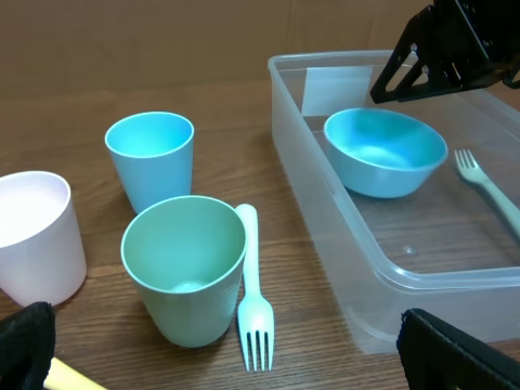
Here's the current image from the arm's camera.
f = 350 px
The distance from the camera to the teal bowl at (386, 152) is 40.1 centimeters.
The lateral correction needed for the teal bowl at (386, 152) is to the right.
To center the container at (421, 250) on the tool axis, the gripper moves 16.9 centimeters to the right and 10.7 centimeters down.
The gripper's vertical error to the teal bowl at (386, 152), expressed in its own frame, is 5.9 centimeters down.
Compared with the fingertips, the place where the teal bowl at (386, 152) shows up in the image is higher.
